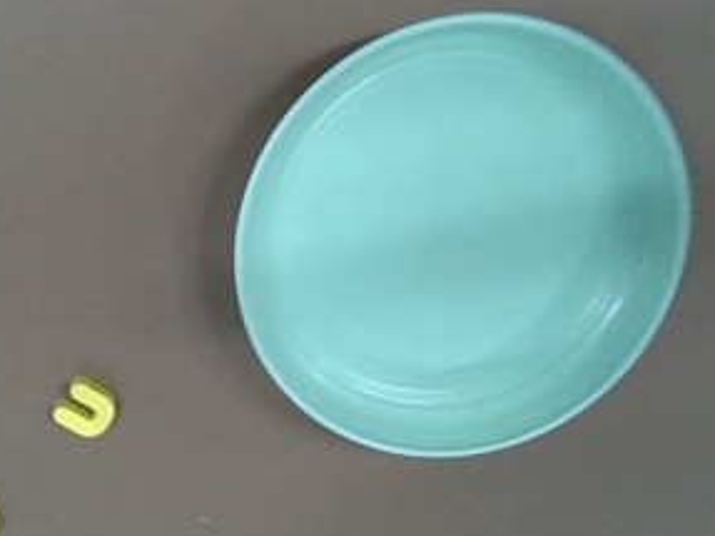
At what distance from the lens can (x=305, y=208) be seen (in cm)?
41.8

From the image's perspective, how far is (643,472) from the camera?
50.5 cm

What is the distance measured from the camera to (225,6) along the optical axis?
1.276 ft

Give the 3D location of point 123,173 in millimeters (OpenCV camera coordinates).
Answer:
(-100, -40, 404)

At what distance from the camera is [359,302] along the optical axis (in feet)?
1.444

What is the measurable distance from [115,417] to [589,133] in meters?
0.248

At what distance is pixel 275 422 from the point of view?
458 mm

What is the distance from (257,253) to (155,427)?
103mm

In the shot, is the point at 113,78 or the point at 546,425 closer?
the point at 113,78

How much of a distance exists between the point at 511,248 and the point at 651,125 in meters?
0.079

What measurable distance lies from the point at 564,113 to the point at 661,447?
0.184 metres

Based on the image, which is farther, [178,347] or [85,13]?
[178,347]

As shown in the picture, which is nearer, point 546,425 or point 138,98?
point 138,98

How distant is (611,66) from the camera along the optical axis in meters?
0.402

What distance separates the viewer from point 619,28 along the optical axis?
424 mm

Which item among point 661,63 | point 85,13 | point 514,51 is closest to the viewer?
point 85,13

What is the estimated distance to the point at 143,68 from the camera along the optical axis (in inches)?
15.39

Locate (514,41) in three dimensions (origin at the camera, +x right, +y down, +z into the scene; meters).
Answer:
(0.063, -0.092, 0.400)

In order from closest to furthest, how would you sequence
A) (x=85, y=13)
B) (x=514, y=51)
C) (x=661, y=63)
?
(x=85, y=13), (x=514, y=51), (x=661, y=63)

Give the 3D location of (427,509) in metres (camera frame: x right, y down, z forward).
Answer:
(0.034, 0.121, 0.489)

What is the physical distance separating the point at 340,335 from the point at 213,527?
11.9cm

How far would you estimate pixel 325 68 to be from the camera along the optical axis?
40.6 centimetres

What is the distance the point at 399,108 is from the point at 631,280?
0.133 m
